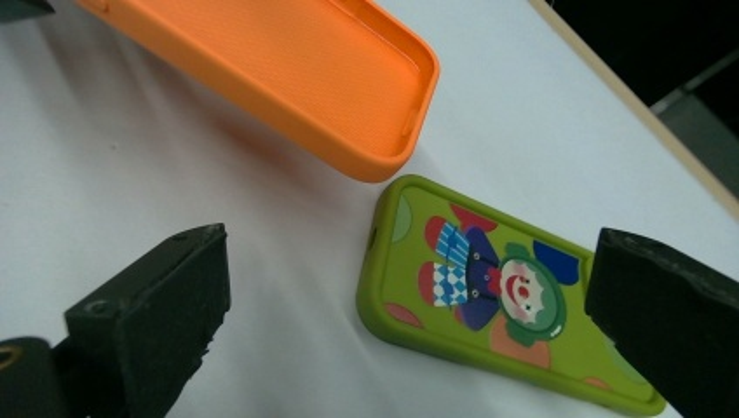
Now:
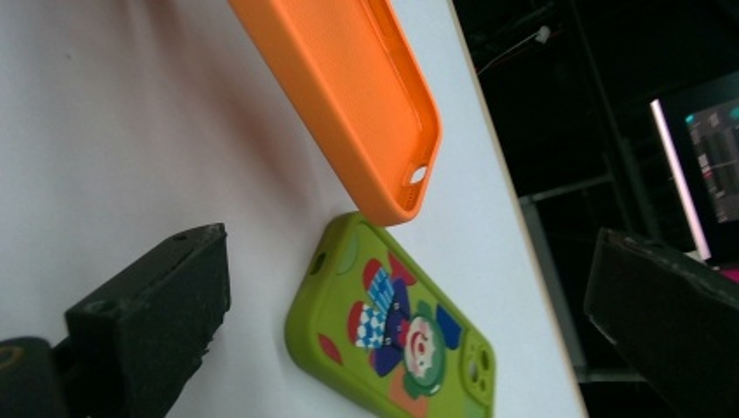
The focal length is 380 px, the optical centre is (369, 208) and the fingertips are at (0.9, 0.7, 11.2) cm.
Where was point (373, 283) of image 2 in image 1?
[440, 240]
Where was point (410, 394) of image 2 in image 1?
[521, 342]
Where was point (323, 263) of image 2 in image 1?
[376, 237]
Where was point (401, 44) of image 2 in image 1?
[361, 1]
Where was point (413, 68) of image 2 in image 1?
[385, 18]
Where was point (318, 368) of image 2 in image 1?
[396, 336]
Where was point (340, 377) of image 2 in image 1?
[425, 339]
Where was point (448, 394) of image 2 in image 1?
[577, 333]
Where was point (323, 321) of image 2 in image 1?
[388, 290]
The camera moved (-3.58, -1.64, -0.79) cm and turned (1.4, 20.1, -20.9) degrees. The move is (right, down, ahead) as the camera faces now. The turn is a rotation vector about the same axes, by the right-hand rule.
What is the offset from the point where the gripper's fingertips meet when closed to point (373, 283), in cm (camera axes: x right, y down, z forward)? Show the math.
Match in image 1: (440, 240)
Lens distortion: small
Corrected for the turn = (440, 240) rotated by (-1.4, -20.1, 20.9) degrees = (290, 248)
Parallax in x = 290 − 373 = -83 px
Pixels from centre = 290 − 369 = -79 px
Depth = (focal length × move right − pixels from centre × move ahead) / parallax = (380 × (-3.58) − (-79) × (-0.79)) / (-83) = (-1360.4 − 62.41) / (-83) = -1422.81 / (-83) = 17.1 cm
Right of the camera = (x − centre x) × depth / focal length = (373 − 369) × 17.1 / 380 = 0.2 cm
Down from the camera = (y − centre y) × depth / focal length = (283 − 208) × 17.1 / 380 = 3.4 cm
Offset = (right, down, depth) − fingertips = (0.2, 3.4, 17.1) − (0.9, 0.7, 11.2) = (-0.7, 2.7, 5.9) cm
If I closed now, would that point be between the fingertips? no
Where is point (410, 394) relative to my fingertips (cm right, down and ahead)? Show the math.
Match in image 1: (521, 342)
Lens distortion: small
Corrected for the turn = (521, 342) rotated by (-1.4, -20.1, 20.9) degrees = (328, 365)
Parallax in x = 328 − 410 = -82 px
Pixels from centre = 328 − 369 = -41 px
Depth = (focal length × move right − pixels from centre × move ahead) / parallax = (380 × (-3.58) − (-41) × (-0.79)) / (-82) = (-1360.4 − 32.39) / (-82) = -1392.79 / (-82) = 17.0 cm
Right of the camera = (x − centre x) × depth / focal length = (410 − 369) × 17.0 / 380 = 1.8 cm
Down from the camera = (y − centre y) × depth / focal length = (394 − 208) × 17.0 / 380 = 8.3 cm
Offset = (right, down, depth) − fingertips = (1.8, 8.3, 17.0) − (0.9, 0.7, 11.2) = (0.9, 7.6, 5.8) cm
If I closed now, would that point be between the fingertips? no
